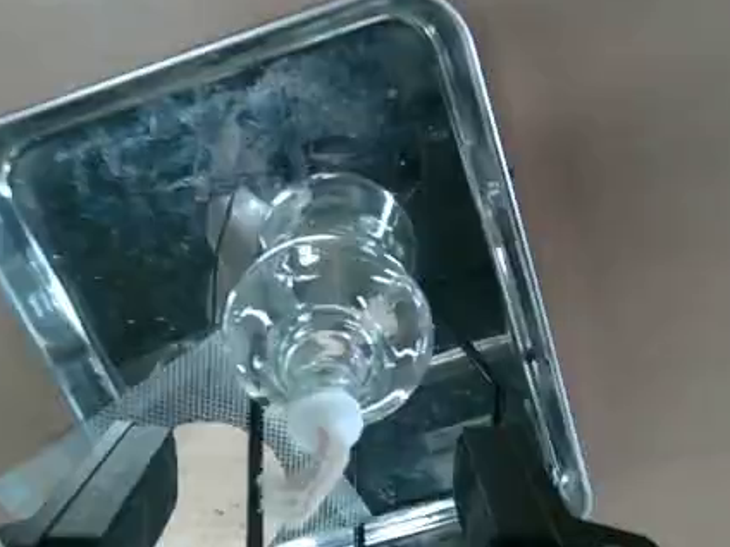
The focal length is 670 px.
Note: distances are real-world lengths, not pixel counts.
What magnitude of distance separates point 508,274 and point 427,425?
8.4 cm

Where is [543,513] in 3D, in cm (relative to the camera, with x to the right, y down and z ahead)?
(2.7, 3.7, 10.5)

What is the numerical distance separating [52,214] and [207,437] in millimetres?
116

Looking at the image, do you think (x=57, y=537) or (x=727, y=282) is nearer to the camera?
(x=57, y=537)

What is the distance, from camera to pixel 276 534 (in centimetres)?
33.5

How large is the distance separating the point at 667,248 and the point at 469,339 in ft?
0.302

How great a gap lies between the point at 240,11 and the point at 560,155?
136 mm

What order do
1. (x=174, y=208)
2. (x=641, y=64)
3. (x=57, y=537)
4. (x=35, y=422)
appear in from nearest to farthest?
(x=57, y=537), (x=641, y=64), (x=174, y=208), (x=35, y=422)

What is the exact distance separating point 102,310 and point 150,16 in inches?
5.00

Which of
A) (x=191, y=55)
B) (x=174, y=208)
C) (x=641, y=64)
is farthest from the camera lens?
(x=174, y=208)

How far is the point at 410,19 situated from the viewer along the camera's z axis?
9.43 inches

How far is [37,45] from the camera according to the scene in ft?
0.809

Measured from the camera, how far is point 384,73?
9.80 inches

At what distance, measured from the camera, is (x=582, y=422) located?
1.034 feet

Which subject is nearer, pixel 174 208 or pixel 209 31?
pixel 209 31

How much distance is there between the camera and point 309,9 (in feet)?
0.720

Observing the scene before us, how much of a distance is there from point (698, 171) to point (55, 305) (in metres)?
0.273

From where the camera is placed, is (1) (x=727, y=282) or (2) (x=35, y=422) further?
(2) (x=35, y=422)

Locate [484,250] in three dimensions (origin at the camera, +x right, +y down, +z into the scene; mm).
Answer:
(50, -10, 279)

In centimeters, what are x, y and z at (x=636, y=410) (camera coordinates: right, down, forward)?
(12.6, 6.3, 31.3)

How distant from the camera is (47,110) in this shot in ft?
0.782

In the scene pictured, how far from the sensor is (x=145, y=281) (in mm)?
285

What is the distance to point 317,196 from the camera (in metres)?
0.261
